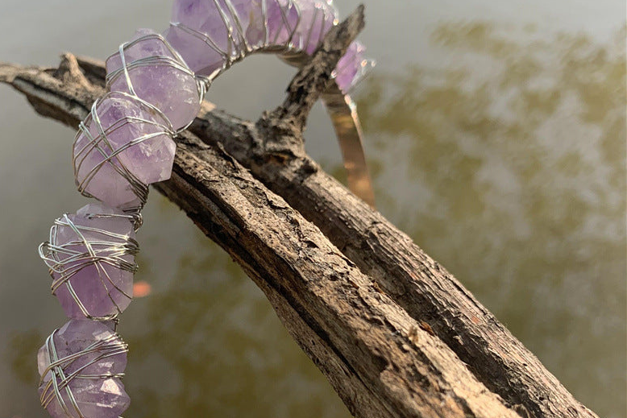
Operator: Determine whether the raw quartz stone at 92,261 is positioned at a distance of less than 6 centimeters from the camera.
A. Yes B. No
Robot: B
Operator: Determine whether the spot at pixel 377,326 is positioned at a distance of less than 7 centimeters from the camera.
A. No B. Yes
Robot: A
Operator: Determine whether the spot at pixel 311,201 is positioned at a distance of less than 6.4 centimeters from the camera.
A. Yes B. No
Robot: B
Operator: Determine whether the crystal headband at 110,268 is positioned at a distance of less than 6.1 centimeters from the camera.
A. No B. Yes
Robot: A
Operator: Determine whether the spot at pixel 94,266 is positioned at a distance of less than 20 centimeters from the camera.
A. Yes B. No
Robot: A
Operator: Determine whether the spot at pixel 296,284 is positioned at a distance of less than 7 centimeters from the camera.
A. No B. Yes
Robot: A
